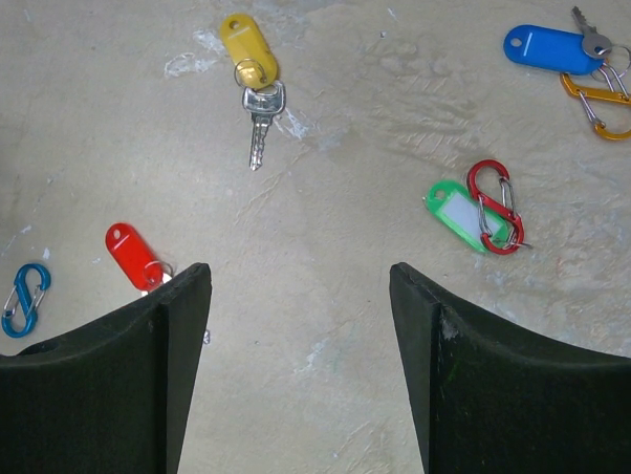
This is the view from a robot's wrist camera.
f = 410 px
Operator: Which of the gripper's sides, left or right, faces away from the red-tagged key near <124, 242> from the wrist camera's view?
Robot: right
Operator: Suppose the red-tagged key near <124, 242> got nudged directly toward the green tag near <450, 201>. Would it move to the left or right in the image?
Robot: right
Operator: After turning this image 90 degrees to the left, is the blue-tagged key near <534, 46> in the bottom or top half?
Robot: top
